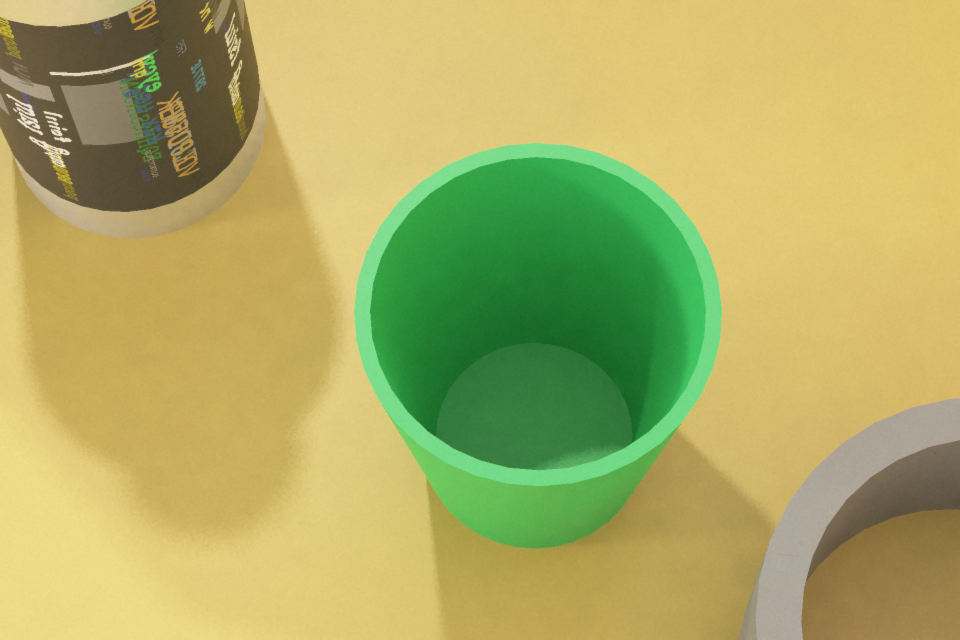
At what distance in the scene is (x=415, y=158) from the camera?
22.14 inches

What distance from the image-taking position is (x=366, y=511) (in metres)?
0.533

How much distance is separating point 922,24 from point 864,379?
3.48 inches

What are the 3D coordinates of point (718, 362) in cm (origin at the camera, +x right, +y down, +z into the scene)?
(5.2, 0.9, 54.4)

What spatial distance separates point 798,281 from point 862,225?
0.065 feet

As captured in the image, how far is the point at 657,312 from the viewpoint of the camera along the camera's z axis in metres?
0.498

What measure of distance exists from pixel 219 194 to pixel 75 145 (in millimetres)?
49

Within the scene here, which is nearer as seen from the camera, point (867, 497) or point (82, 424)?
point (867, 497)

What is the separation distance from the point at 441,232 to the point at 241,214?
8.3cm

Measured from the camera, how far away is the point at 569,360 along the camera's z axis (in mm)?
540

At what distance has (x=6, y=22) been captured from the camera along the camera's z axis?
0.464 metres

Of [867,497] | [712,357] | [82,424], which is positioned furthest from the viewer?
[82,424]

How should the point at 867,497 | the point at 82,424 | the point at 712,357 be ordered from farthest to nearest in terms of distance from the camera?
the point at 82,424
the point at 867,497
the point at 712,357

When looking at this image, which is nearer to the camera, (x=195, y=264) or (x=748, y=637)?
(x=748, y=637)

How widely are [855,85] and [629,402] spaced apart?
0.095 m

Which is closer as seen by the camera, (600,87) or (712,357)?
(712,357)

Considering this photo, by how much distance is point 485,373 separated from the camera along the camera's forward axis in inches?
21.23

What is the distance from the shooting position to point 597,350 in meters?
0.535

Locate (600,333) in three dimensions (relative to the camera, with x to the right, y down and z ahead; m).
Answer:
(0.025, 0.003, 0.528)

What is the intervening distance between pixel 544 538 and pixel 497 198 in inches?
2.96

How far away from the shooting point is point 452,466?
1.495 ft

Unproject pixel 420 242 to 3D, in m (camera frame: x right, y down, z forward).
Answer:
(-0.012, -0.015, 0.484)

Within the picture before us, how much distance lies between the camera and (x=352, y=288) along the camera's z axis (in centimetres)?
55.1
